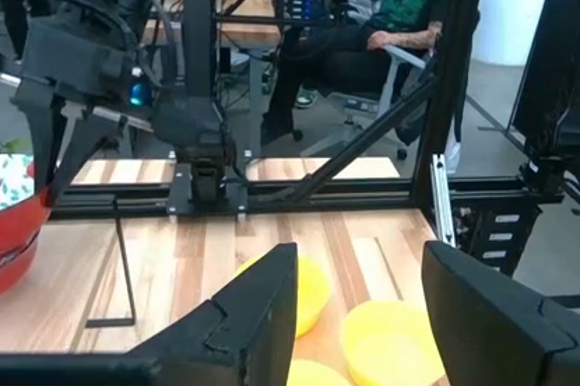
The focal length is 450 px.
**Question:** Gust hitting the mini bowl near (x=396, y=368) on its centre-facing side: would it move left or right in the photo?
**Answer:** Right.

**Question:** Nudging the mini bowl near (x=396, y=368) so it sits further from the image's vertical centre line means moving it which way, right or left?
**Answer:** Right.

